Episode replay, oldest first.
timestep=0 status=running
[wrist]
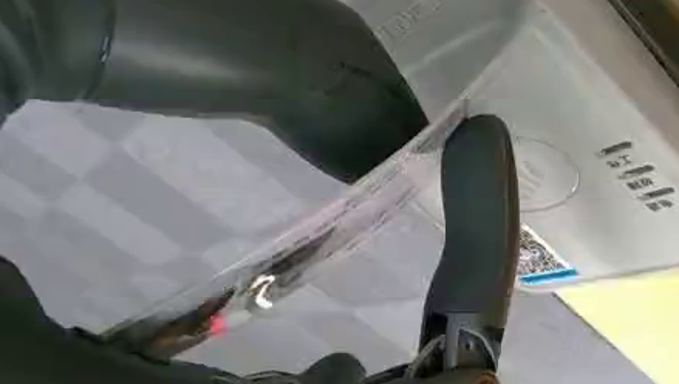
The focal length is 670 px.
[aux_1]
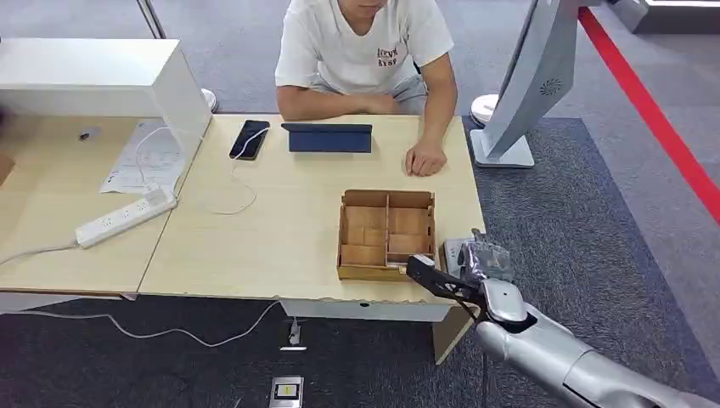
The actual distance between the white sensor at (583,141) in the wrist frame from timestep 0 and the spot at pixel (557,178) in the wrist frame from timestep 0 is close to 14 mm.
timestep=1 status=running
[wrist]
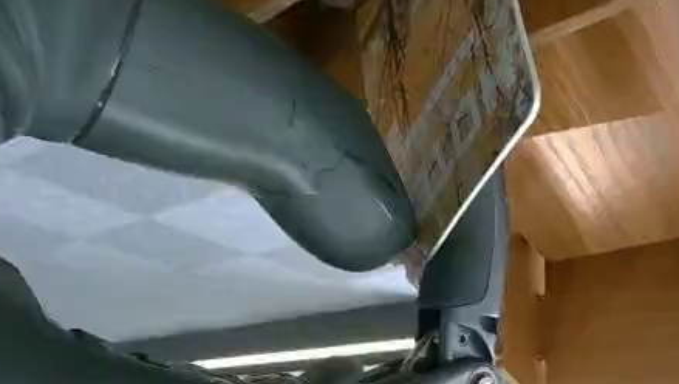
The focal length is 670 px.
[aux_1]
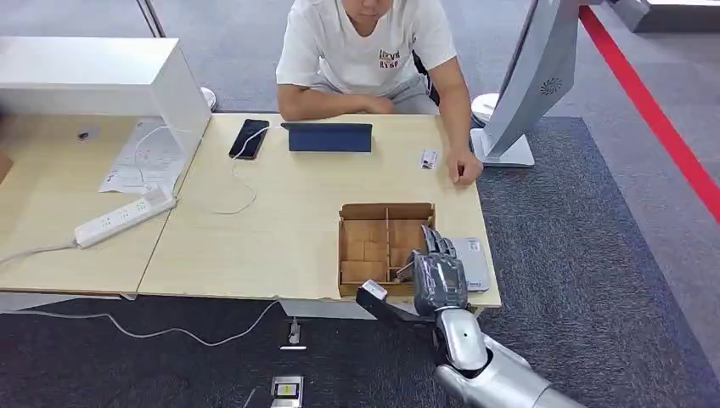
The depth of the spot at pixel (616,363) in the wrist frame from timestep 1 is 245 mm.
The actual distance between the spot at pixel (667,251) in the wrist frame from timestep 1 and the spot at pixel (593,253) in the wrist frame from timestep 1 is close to 30 mm.
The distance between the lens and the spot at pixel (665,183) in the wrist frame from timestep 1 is 227 mm.
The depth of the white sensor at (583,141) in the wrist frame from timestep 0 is 128 mm.
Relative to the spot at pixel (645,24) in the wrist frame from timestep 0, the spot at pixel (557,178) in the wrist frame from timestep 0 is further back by 23 mm.
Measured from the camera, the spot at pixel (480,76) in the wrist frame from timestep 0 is 126 mm away.
